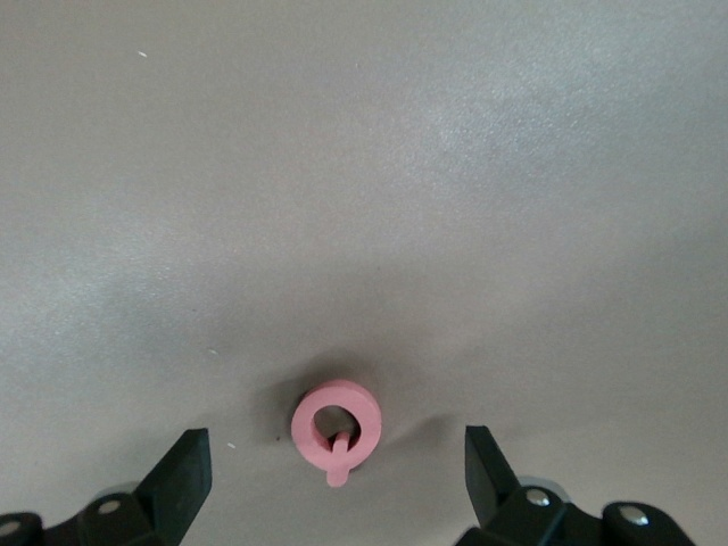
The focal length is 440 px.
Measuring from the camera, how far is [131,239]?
0.533 feet

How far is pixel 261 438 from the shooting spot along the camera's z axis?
0.169 metres

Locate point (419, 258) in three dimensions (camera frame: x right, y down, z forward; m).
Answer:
(0.019, -0.006, 0.160)

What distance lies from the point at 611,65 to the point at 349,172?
0.098m

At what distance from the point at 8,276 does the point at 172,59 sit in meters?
0.103

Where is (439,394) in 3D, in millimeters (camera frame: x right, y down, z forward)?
(27, 45, 166)

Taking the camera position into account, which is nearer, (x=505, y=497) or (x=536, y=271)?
(x=505, y=497)

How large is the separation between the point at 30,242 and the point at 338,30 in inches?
5.44

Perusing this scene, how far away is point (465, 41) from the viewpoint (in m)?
0.152

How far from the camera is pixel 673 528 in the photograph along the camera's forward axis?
0.092m

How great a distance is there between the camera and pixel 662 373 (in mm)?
163

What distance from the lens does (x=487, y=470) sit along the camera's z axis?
121 millimetres

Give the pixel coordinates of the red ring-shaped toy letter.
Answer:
(337,425)

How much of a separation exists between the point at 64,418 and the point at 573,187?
21.2 centimetres

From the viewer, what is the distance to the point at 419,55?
153 millimetres

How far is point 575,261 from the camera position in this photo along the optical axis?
159 mm

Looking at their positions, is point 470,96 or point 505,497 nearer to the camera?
point 505,497
